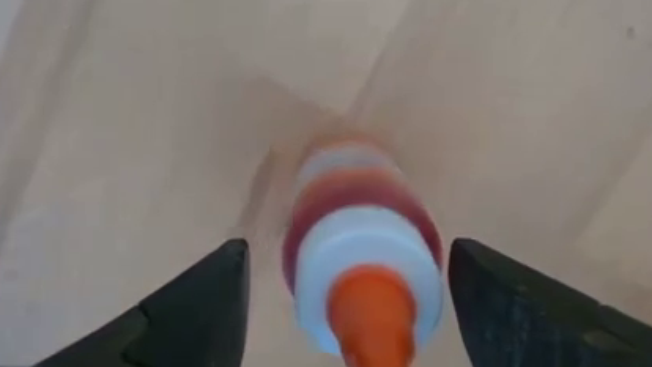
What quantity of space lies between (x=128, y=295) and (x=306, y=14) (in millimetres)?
124

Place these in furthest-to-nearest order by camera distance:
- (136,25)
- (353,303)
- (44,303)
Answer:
(44,303), (136,25), (353,303)

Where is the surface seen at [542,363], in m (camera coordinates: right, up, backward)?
(0.031, -0.025, -0.074)

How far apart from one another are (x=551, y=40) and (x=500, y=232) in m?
0.069

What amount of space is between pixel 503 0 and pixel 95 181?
15.7 cm

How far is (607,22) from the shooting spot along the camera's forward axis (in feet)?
0.574

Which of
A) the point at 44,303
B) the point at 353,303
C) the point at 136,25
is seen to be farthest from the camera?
the point at 44,303

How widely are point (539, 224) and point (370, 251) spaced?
0.116 meters

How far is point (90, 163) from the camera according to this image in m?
0.183

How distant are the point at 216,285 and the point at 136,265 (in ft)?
0.397

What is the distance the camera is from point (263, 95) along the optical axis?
0.586 feet

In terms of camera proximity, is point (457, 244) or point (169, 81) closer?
point (457, 244)

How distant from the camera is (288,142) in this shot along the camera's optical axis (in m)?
0.182

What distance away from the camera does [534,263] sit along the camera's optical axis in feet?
0.632

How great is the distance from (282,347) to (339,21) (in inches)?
4.86

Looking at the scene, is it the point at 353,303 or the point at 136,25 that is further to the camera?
the point at 136,25

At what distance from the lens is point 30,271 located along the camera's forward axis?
0.627 ft

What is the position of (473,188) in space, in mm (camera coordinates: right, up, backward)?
(52, -2, -186)

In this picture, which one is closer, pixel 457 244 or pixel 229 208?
pixel 457 244

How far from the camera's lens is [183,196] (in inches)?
7.32

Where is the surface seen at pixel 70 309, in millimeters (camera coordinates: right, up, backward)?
(-101, -50, -194)

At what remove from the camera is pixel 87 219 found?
18.7 centimetres

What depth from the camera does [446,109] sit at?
0.180 metres
